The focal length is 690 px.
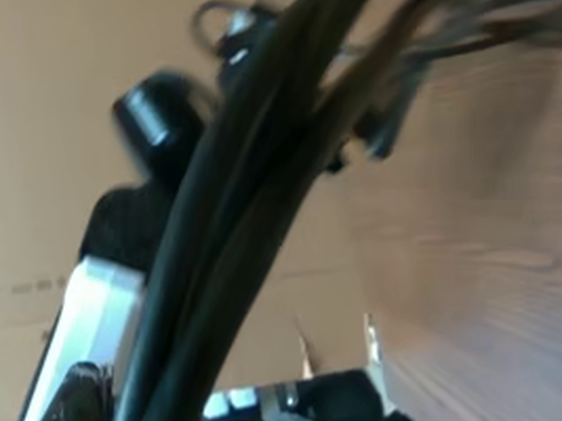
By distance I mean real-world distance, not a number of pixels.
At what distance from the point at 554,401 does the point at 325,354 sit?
439mm

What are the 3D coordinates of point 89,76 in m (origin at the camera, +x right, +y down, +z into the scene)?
(-0.280, -0.195, 0.963)

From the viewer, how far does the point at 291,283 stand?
103.9cm

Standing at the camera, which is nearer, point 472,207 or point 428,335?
point 472,207

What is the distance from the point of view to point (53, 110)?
0.952 m

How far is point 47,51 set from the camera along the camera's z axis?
94.7cm

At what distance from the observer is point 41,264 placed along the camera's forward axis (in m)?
0.954

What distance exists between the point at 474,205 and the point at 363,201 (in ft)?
0.968

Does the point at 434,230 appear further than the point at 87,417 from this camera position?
Yes

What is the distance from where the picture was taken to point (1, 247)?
939mm

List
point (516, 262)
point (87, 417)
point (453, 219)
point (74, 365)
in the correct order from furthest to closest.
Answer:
point (453, 219), point (516, 262), point (74, 365), point (87, 417)

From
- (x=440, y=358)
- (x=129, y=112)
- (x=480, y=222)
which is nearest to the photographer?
(x=129, y=112)

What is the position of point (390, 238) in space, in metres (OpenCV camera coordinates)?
(0.134, 0.034, 0.926)

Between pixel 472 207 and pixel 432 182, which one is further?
pixel 432 182

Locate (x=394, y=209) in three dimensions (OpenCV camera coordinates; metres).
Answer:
(0.134, -0.003, 0.889)

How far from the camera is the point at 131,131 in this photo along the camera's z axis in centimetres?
53.2

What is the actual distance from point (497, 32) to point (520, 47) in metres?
0.029

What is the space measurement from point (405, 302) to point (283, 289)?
187mm

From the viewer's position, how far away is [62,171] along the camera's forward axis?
0.958 meters

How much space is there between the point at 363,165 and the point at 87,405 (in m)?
0.896

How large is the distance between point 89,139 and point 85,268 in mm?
525

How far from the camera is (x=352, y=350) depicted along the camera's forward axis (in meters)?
1.062

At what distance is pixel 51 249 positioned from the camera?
95.7cm
